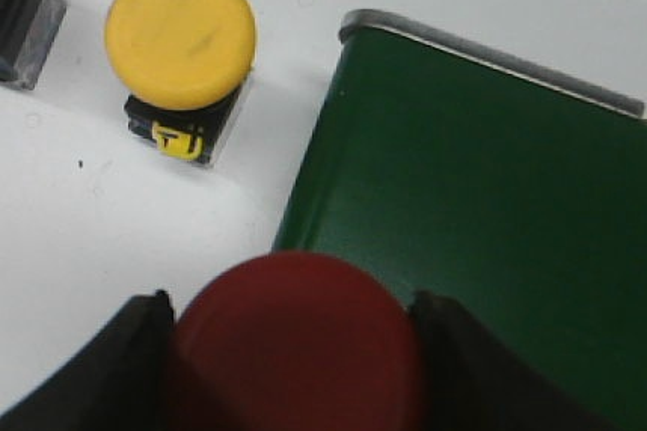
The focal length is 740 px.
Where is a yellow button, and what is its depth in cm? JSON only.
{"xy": [178, 33], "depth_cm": 18.6}
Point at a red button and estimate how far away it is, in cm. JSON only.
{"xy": [293, 375], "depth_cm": 10.7}
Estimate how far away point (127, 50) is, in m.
0.184
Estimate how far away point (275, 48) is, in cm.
26.5
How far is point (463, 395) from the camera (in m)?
0.098
